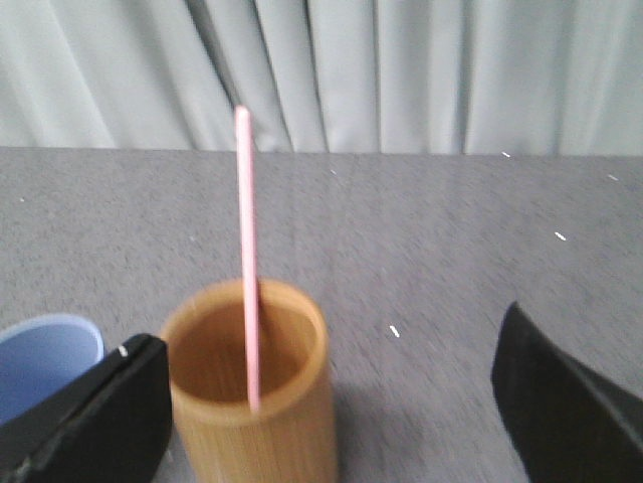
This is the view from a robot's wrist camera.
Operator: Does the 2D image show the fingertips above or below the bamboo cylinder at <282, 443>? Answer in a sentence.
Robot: In the 2D image, the fingertips are above the bamboo cylinder at <282, 443>.
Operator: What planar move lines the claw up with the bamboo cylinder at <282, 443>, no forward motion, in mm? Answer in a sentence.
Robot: Relative to where the gripper currently aims, the bamboo cylinder at <282, 443> lies 19 millimeters to the left and 94 millimeters down.
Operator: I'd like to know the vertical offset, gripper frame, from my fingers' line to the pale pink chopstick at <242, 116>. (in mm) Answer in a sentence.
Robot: On the wrist cam picture, the pale pink chopstick at <242, 116> is away from where the fingers aim, vertically, by 37 millimeters up.
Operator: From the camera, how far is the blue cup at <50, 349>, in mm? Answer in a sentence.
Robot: The range from the camera to the blue cup at <50, 349> is 297 millimeters.
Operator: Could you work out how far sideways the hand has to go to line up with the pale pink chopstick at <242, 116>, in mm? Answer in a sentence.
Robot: With respect to the gripper tips, the lateral displacement of the pale pink chopstick at <242, 116> is 42 millimeters to the left.
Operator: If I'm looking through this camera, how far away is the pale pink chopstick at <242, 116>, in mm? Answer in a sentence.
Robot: From where the picture was taken, the pale pink chopstick at <242, 116> is about 248 millimeters away.
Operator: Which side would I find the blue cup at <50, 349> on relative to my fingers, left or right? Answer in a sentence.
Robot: For alignment with the blue cup at <50, 349>, the direction of travel is left.
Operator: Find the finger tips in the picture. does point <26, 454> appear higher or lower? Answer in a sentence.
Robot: Point <26, 454> is lower in the picture.
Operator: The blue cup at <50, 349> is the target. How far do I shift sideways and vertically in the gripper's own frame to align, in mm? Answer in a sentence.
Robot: Aligning the claw with the blue cup at <50, 349> in the tool frame takes 163 millimeters to the left and 100 millimeters down.
